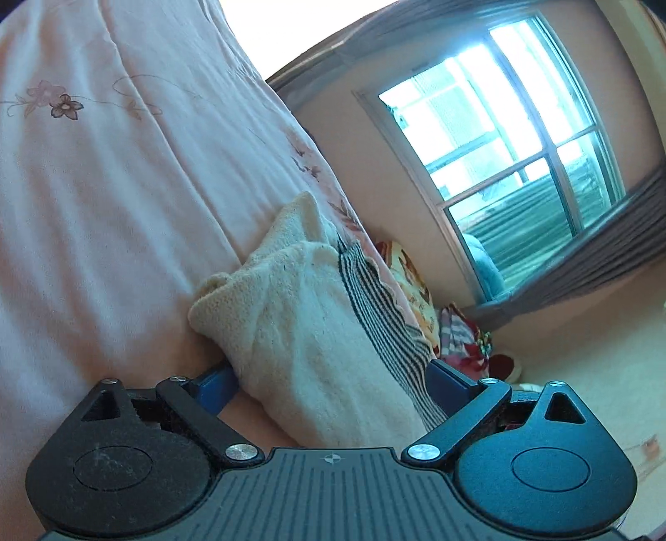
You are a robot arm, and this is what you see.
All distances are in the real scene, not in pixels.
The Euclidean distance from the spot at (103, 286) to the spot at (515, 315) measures two hundred twenty-two centimetres.
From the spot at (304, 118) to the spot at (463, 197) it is one hundred eight centimetres.
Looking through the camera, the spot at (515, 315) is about one hundred eighty-six centimetres away.
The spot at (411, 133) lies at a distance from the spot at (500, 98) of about sixty-five centimetres.
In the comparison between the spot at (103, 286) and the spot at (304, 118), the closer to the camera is the spot at (103, 286).
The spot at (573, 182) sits one hundred fifty-seven centimetres from the camera.
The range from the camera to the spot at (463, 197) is one hundred seventy-six centimetres.
